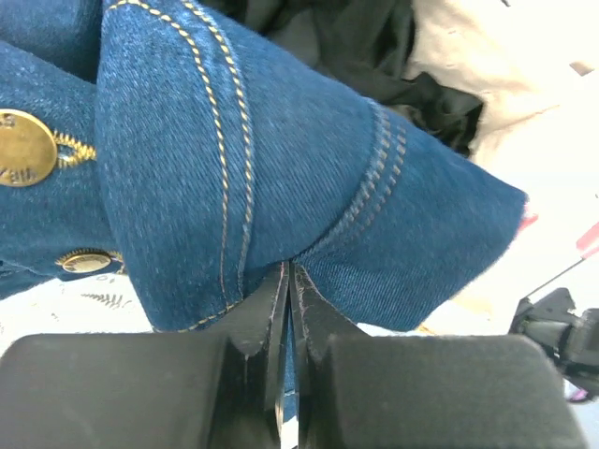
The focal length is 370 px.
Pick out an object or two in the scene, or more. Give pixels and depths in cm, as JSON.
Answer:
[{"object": "brass button", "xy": [23, 149], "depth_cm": 8.8}]

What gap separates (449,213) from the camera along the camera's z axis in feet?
0.413

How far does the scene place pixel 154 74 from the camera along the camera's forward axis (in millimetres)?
95

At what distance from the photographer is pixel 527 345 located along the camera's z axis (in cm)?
3.3

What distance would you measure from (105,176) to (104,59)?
30mm

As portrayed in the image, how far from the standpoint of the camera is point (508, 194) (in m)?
0.133

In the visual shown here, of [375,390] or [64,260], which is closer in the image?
[375,390]

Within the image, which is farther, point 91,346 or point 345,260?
point 345,260

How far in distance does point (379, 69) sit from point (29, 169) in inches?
12.47

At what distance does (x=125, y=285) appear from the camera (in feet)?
1.147

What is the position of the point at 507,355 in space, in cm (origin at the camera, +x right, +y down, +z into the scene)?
(1.9, 1.2, 3.3)

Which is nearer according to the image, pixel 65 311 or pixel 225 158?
pixel 225 158

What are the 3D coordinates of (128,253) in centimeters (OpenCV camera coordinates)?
(-4.6, 0.7, 10.4)

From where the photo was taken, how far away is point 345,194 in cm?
11.3

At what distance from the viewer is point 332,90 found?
0.370ft

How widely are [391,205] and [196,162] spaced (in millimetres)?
62

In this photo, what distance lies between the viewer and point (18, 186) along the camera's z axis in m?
0.091

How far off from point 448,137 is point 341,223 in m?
0.344
